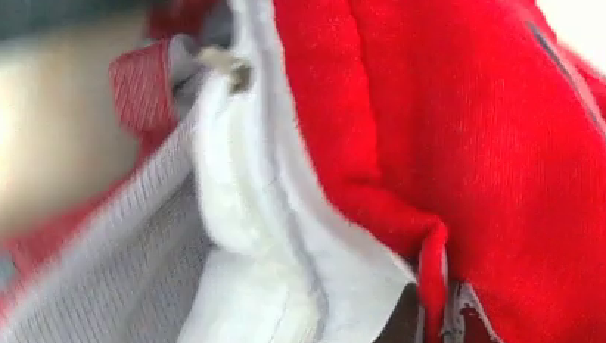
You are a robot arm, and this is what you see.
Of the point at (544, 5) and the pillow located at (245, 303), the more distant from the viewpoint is the point at (544, 5).
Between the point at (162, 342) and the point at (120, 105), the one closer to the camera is the point at (162, 342).
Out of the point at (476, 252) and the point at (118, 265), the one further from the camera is the point at (118, 265).
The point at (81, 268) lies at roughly 7.3 inches from the camera.
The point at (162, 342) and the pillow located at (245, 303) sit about 1.5 inches from each other.
